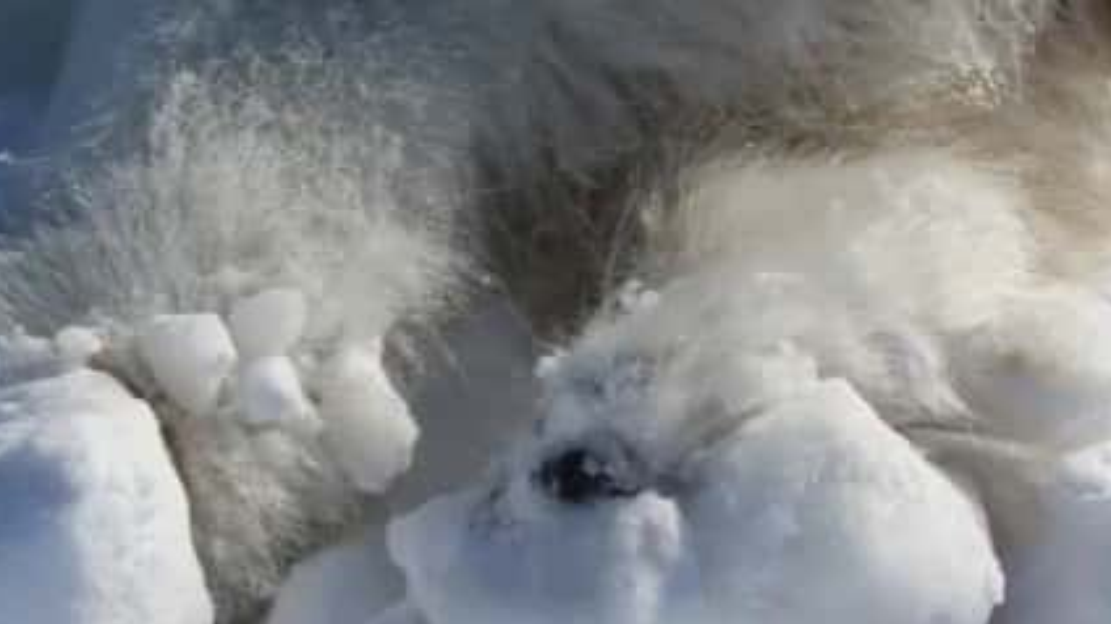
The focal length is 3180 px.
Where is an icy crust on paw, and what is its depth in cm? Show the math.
Location: (721, 606)
Edge pixels: (428, 622), (999, 591)
Size in pixels = √((999 - 428)² + (622 - 591)²) = 572 px
True size ≈ 26.0 cm
Distance from the camera = focal length × true size / size in pixels = 3180 × 26.0 / 572 = 144.5 cm
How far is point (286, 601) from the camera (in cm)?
153.6
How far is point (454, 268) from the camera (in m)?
1.60
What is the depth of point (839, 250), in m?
1.56
